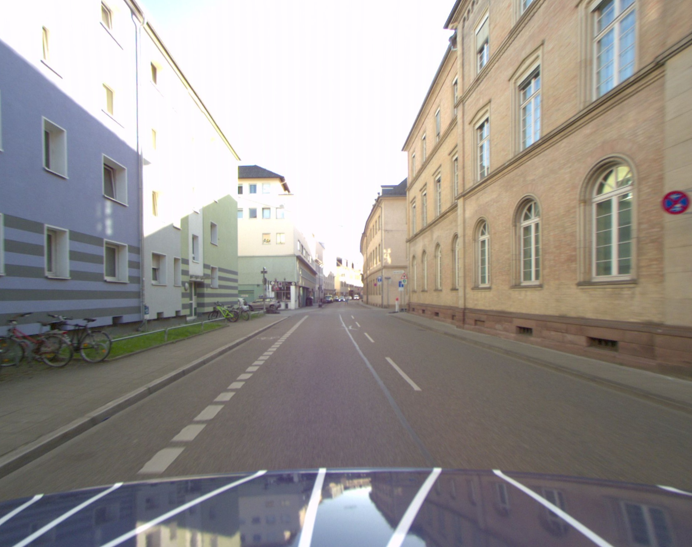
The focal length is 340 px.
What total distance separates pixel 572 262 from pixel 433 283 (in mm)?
12183

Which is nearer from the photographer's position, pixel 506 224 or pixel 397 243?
pixel 506 224

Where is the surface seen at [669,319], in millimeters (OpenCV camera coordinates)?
(5882, 873, 6617)

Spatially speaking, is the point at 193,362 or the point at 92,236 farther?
the point at 92,236

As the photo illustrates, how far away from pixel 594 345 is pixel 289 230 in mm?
34808

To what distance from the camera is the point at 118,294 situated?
11.1 meters

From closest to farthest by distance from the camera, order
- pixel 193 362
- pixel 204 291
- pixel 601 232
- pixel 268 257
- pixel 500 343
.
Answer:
pixel 193 362 < pixel 601 232 < pixel 500 343 < pixel 204 291 < pixel 268 257

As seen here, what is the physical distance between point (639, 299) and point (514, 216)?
508 cm

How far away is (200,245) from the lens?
18.5m

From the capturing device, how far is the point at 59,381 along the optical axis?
599cm

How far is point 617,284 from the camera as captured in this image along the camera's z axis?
8113 mm

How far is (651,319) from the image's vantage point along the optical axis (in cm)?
705

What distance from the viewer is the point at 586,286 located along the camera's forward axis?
28.7ft

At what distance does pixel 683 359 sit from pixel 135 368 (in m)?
10.7

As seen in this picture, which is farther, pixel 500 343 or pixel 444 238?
pixel 444 238

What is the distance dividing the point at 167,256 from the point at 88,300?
528 cm

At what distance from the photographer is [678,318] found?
6.49 m

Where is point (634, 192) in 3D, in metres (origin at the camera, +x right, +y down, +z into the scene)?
(5.88, -1.62, 7.58)

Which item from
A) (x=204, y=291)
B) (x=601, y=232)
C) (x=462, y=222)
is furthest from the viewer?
(x=204, y=291)

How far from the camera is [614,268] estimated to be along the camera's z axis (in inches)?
325

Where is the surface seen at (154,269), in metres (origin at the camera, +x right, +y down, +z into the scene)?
(-8.35, -0.13, 14.16)

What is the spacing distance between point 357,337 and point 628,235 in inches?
335

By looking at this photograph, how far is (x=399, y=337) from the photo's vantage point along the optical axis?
1393 cm
